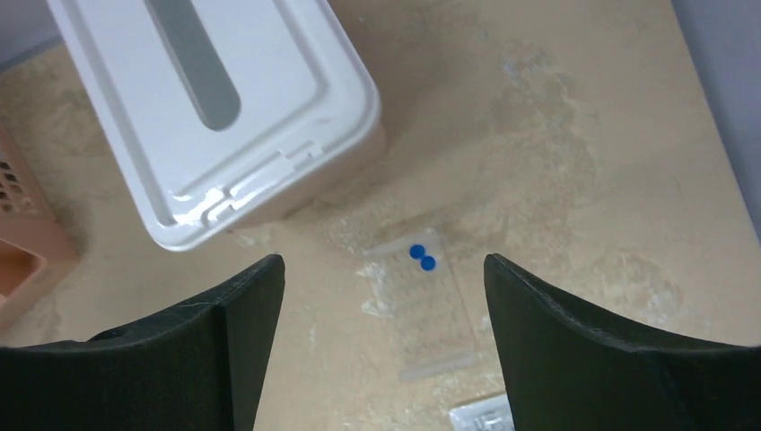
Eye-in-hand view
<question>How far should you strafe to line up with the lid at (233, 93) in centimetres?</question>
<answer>Left 11.4 centimetres.</answer>
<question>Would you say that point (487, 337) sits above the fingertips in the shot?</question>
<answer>No.</answer>
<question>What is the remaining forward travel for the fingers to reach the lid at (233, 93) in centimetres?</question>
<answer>17.6 centimetres.</answer>
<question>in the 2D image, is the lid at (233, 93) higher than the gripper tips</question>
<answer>Yes.</answer>
